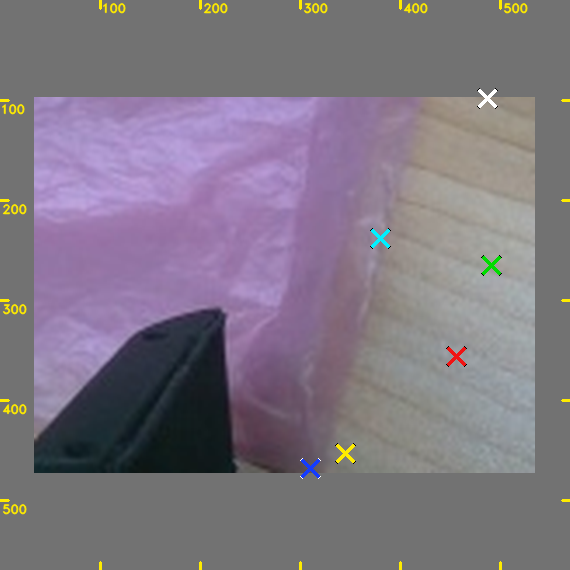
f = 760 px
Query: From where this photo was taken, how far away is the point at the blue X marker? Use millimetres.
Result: 108 mm
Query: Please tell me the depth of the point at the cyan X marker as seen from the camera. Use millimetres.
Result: 125 mm
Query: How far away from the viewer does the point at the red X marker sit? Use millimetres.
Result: 112 mm
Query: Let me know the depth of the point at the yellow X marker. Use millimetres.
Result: 107 mm
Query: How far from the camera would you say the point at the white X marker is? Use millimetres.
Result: 138 mm
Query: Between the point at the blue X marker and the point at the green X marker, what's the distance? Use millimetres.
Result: 43 mm
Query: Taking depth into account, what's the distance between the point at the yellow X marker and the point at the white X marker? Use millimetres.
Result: 73 mm
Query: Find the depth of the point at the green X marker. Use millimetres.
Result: 119 mm
